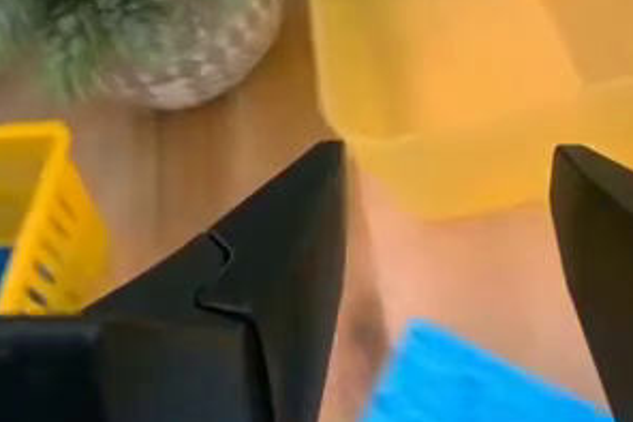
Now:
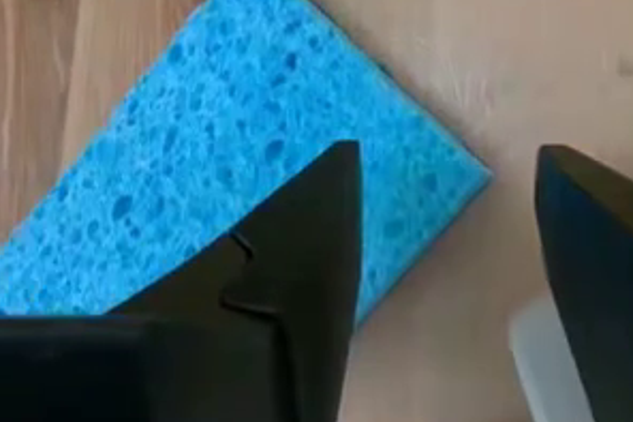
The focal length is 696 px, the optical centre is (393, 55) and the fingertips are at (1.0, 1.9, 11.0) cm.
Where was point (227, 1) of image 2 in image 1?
[411, 355]
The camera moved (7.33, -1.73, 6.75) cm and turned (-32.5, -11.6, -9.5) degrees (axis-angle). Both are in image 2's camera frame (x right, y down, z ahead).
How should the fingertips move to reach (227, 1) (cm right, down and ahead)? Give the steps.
In image 1: (411, 355)
Lens distortion: small
Without the rotation = (411, 355) rotated by (32.5, 11.6, 9.5) degrees = (536, -45)
Shift in x = 536 - 227 = 309 px
Pixels from centre = 536 - 393 = 143 px
Depth = (focal length · move right - pixels from centre · move ahead) / shift = (696 · 7.33 - 143 · 6.75) / 309 = (5101.68 - 965.25) / 309 = 4136.43 / 309 = 13.4 cm
Right of the camera = (x - centre x) · depth / focal length = (227 - 393) · 13.4 / 696 = -3.2 cm
Down from the camera = (y - centre y) · depth / focal length = (1 - 55) · 13.4 / 696 = -1.0 cm
Offset = (right, down, depth) - fingertips = (-3.2, -1.0, 13.4) - (1.0, 1.9, 11.0) = (-4.2, -2.9, 2.4) cm
Between the fingers? no
